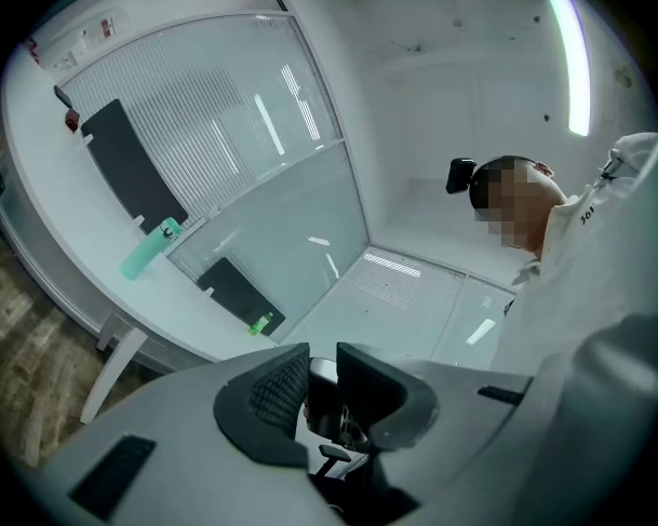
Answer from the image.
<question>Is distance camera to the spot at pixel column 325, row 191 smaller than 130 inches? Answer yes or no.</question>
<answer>yes</answer>
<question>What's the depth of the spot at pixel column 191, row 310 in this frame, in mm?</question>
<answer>590 millimetres</answer>
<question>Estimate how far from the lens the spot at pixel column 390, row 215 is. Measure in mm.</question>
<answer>2285 millimetres</answer>
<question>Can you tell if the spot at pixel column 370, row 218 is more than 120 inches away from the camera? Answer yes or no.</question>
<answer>no</answer>
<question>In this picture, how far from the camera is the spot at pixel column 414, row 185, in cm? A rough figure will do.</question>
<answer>265 centimetres</answer>
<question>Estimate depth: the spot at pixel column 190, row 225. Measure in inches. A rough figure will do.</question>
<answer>29 inches</answer>
